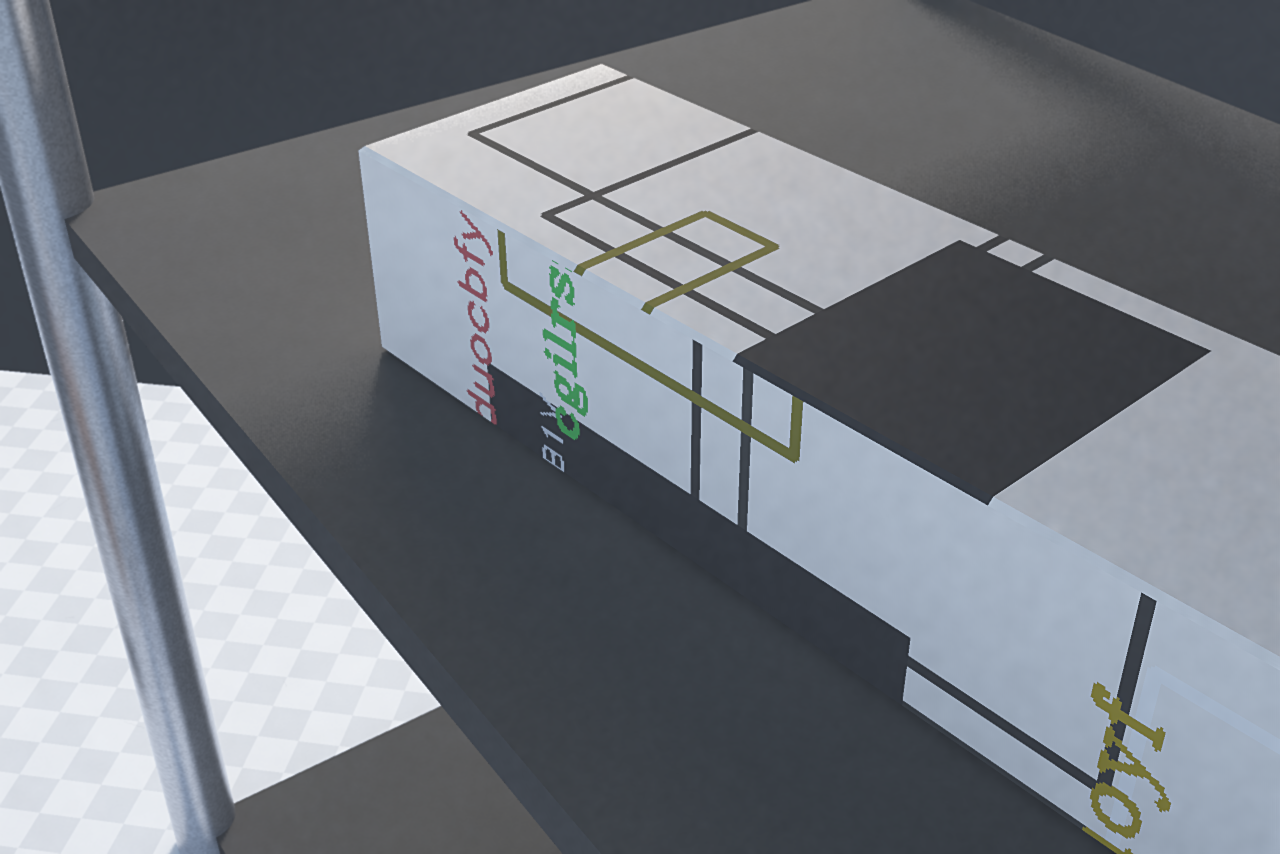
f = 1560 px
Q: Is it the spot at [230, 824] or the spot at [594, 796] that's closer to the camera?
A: spot at [594, 796]
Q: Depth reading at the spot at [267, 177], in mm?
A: 317
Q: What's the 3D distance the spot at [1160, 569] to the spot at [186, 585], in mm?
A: 399
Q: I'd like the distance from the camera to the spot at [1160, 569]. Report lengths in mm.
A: 158
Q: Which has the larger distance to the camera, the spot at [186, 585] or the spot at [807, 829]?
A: spot at [186, 585]
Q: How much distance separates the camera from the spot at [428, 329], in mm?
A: 247
